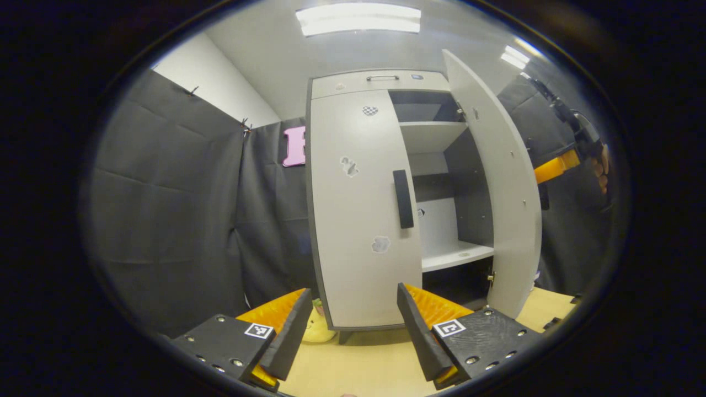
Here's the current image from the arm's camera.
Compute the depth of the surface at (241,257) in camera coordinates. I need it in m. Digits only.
0.972
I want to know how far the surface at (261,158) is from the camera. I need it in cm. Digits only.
110.3
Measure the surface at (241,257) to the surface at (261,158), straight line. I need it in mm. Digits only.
801
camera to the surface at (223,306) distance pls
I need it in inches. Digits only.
25.0
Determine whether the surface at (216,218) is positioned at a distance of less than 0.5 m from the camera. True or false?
false
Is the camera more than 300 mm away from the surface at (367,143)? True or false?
true
